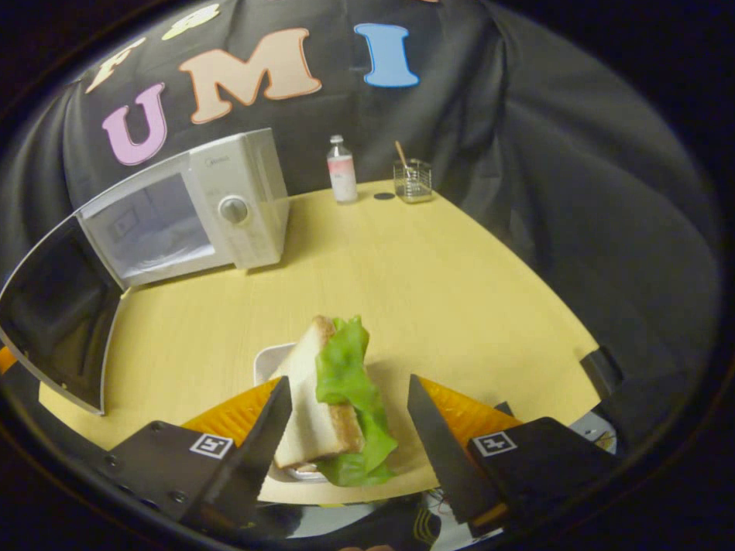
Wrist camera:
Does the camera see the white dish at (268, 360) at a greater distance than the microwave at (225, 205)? No.
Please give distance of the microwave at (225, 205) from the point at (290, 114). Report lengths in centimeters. 42.7
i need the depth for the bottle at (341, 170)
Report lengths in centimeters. 53.5
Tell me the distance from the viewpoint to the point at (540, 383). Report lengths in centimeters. 21.5
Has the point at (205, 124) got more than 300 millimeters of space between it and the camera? Yes.
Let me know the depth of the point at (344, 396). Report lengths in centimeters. 12.2
